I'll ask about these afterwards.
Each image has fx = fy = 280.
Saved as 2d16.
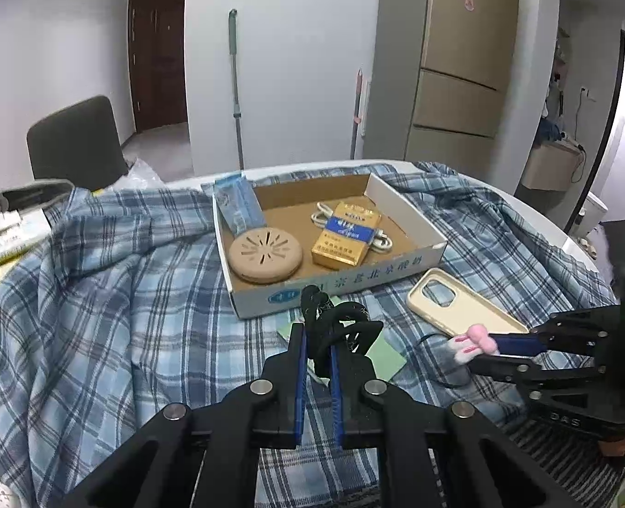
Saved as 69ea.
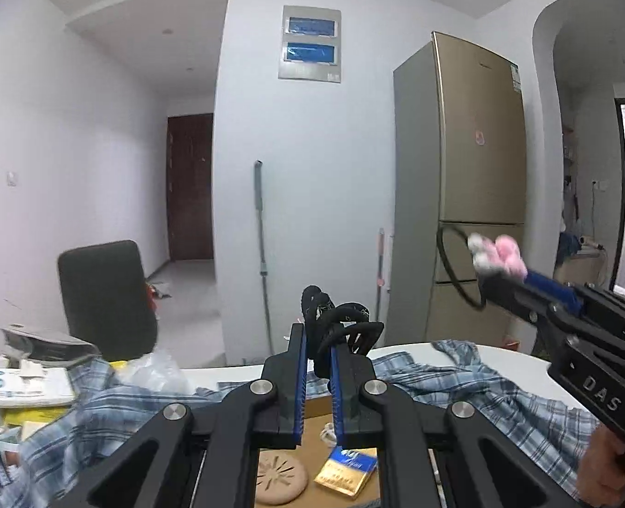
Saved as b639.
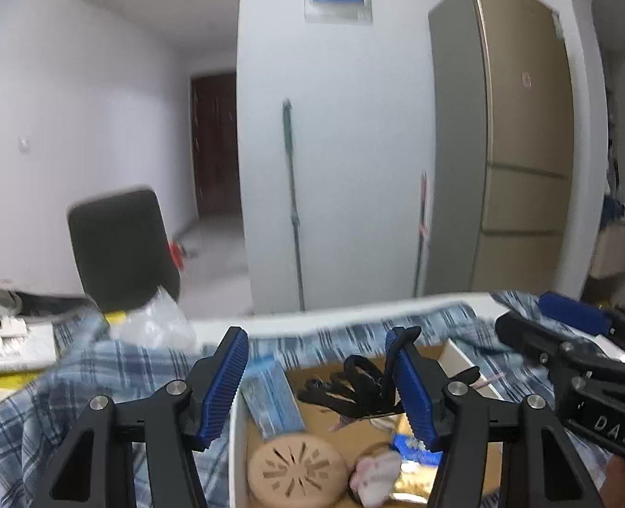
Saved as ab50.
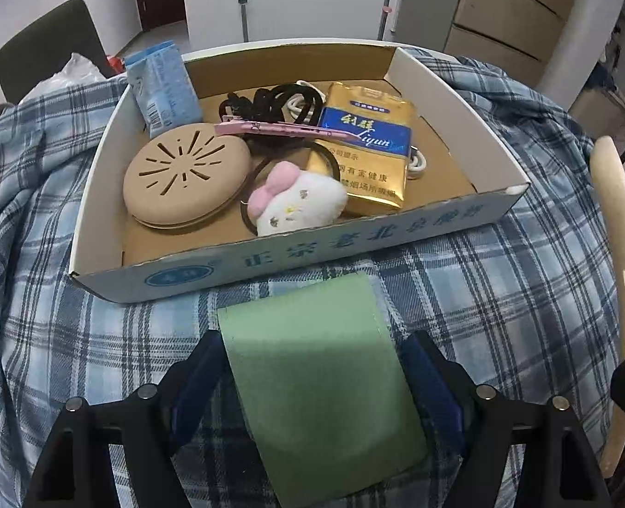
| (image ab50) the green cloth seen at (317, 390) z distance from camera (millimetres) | 102 |
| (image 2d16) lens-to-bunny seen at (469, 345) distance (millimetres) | 181 |
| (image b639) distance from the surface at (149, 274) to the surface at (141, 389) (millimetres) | 797 |
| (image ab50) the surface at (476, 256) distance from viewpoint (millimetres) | 151 |
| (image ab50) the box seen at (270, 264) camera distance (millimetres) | 121 |
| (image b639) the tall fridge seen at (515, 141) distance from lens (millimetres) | 758 |
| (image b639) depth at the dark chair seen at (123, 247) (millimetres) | 792 |
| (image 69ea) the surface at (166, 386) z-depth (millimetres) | 358 |
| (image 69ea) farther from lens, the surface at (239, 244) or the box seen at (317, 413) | surface at (239, 244) |
